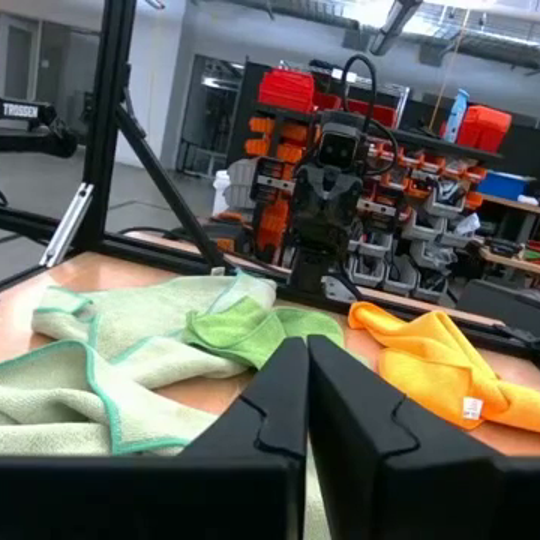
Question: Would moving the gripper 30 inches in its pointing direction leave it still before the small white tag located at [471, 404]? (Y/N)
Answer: N.

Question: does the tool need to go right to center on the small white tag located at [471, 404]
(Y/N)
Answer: Y.

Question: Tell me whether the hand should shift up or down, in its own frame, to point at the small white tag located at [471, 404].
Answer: Down.

